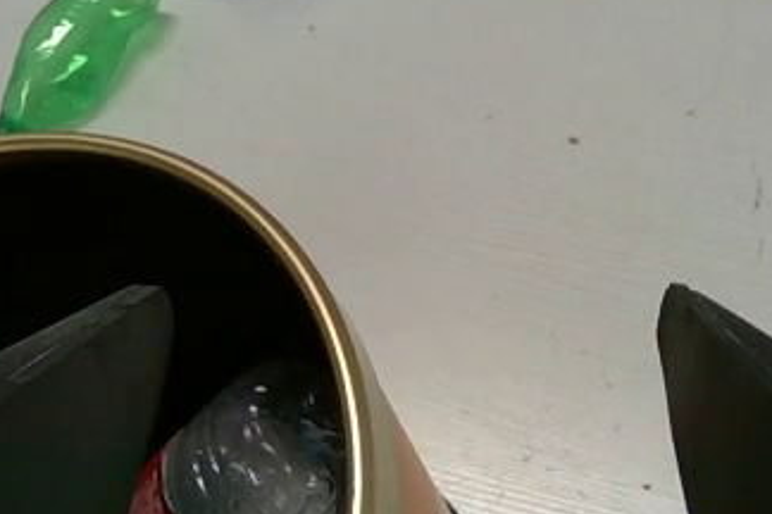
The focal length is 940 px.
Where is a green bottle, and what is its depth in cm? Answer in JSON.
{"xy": [82, 34], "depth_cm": 60.8}
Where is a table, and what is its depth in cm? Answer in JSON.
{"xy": [761, 101], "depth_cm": 56.4}
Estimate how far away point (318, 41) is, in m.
0.641
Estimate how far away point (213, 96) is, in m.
0.628
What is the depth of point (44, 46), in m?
0.608
